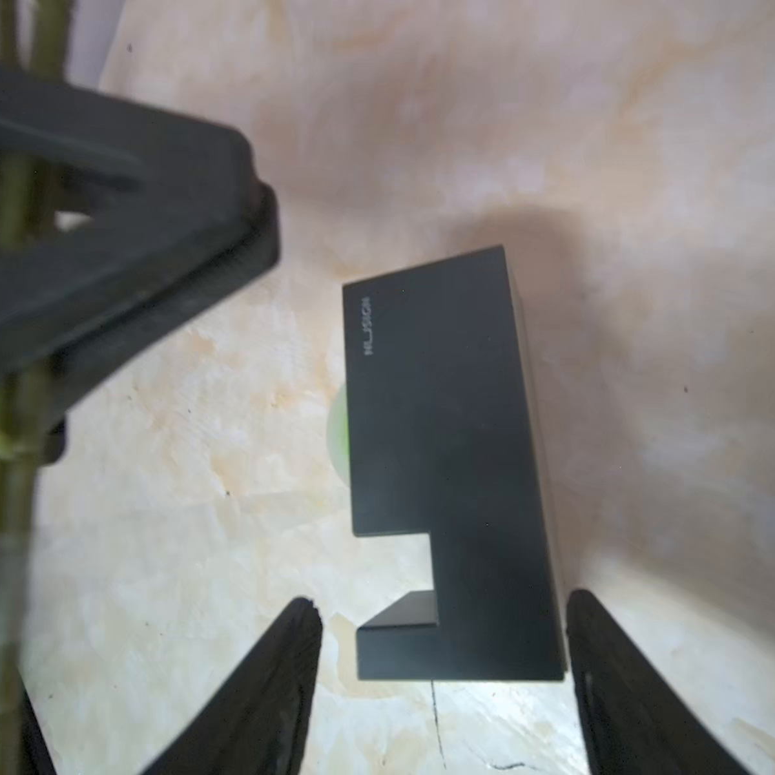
For alignment with the tape dispenser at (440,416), how much vertical motion in the tool frame does the gripper need?
1.9cm up
Please report the distance between the lens and the tape dispenser.
a. 12.9cm b. 5.9cm
a. 12.9cm
